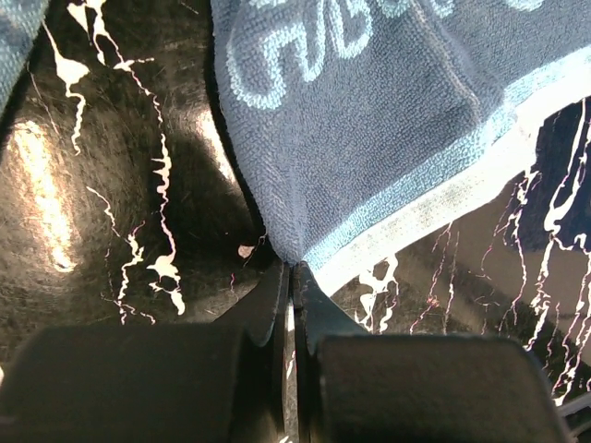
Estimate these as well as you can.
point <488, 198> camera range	15.6 cm.
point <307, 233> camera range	14.5 cm.
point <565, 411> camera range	30.5 cm.
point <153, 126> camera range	11.8 cm.
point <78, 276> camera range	12.4 cm.
